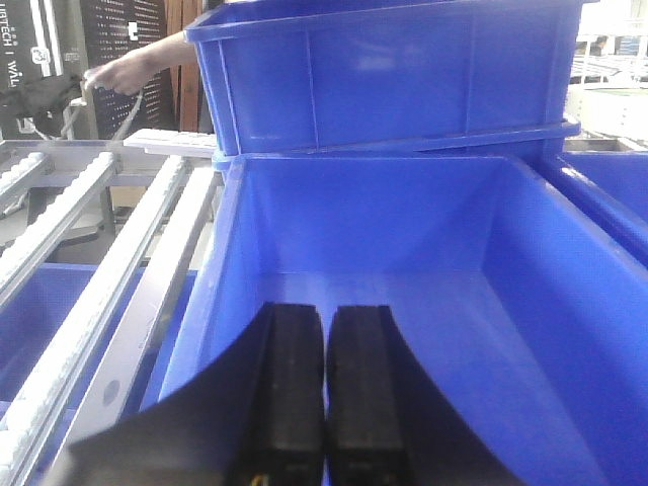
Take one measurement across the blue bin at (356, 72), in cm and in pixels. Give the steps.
Physical size ≈ 43.0 cm
Edge pixels: (203, 79), (570, 64)
Size in the image = √((570 − 203)² + (79 − 64)²) = 367 px
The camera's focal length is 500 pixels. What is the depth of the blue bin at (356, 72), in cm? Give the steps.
Distance = focal length × physical size / size in the image = 500 × 43.0 / 367 = 58.6 cm
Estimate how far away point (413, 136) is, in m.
0.63
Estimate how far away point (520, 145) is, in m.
0.64
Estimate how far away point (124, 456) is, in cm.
6.3
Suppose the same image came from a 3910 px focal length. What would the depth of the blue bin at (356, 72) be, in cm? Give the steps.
Distance = focal length × physical size / size in the image = 3910 × 43.0 / 367 = 458.1 cm
